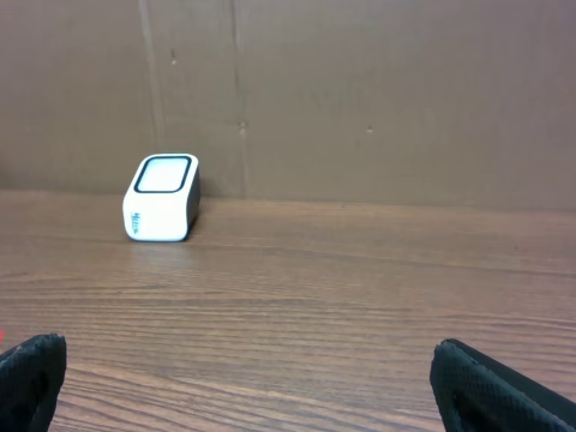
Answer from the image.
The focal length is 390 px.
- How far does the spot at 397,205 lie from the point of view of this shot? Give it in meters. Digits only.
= 0.625
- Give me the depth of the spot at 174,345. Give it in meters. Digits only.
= 0.350
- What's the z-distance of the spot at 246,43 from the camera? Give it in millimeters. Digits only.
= 552
